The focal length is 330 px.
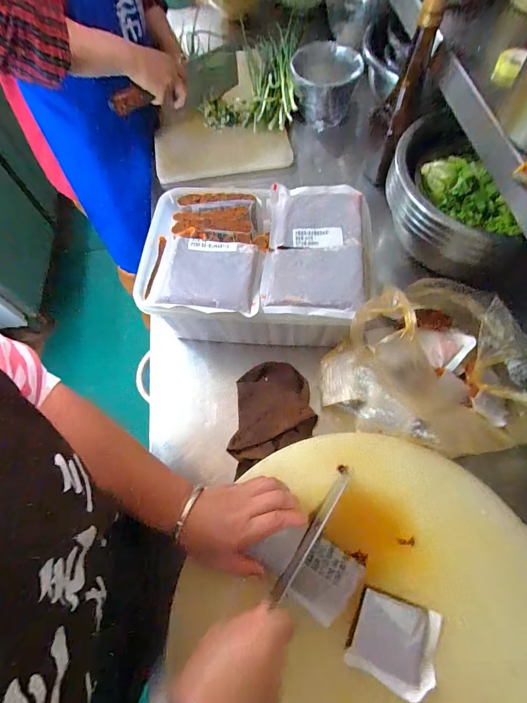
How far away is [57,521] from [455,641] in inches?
15.64

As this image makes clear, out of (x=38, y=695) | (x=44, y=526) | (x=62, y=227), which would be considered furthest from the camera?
(x=62, y=227)

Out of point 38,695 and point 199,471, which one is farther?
point 199,471

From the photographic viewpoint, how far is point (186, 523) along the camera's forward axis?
1.092ft

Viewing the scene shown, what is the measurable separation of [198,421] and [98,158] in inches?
28.49

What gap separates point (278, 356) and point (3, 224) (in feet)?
5.706

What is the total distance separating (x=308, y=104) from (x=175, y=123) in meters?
0.304

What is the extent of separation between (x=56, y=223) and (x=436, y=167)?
5.347 feet

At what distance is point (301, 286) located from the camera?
44.2 cm

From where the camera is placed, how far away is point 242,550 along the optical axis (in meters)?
0.345

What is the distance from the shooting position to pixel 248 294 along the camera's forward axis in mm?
438

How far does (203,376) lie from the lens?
0.527 m

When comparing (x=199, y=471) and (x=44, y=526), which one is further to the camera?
(x=199, y=471)

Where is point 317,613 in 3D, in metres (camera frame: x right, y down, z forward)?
(0.055, 0.269, 0.326)

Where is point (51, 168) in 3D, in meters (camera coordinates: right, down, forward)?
(-0.496, -0.426, 0.796)

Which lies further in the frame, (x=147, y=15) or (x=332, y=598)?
(x=147, y=15)

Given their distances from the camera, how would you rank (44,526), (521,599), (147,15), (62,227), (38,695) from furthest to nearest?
(62,227)
(147,15)
(521,599)
(44,526)
(38,695)

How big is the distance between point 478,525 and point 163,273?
49.8 cm

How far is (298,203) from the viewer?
503 mm

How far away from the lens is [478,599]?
0.330 meters

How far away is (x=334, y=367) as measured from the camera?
47.9cm

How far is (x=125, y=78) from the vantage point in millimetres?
635

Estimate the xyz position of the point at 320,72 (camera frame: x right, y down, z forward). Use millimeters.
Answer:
(136, -658, 805)
